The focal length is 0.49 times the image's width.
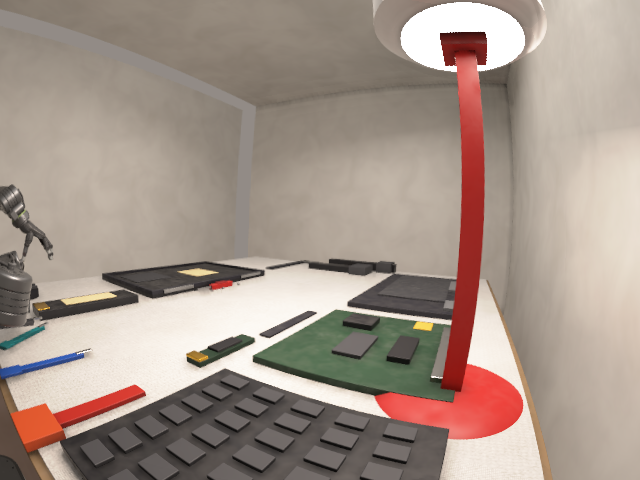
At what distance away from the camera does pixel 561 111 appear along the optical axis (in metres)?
1.098

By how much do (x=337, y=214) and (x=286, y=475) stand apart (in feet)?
10.771

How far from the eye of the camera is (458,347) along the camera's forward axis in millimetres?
558

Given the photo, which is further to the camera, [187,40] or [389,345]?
[187,40]

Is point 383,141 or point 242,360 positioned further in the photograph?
point 383,141

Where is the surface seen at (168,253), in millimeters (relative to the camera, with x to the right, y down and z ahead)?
(-1752, 156, 3328)

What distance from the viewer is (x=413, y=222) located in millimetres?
3169

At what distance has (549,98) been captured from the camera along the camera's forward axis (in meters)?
1.258

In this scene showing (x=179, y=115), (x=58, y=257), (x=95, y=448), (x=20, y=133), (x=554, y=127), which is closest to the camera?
(x=95, y=448)

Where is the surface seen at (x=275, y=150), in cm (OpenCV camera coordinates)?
(-57.4, -115.4, 389.6)

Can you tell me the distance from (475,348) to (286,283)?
1.134 metres

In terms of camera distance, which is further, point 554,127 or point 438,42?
point 554,127

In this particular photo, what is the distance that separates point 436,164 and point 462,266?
2.776 metres

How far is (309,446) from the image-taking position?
0.397 meters

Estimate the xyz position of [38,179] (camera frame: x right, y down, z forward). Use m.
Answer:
(-2.415, -0.519, 1.880)

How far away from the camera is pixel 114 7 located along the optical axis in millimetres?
1512

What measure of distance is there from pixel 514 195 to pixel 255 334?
2792mm

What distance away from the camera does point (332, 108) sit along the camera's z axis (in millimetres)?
3522

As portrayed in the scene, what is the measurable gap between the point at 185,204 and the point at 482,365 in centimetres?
355.9

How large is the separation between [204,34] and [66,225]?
208.3cm

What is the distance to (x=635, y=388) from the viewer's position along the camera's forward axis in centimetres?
40.8

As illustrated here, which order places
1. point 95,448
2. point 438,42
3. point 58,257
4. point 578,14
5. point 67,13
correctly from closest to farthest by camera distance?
1. point 95,448
2. point 438,42
3. point 578,14
4. point 67,13
5. point 58,257

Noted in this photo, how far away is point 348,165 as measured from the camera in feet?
11.371
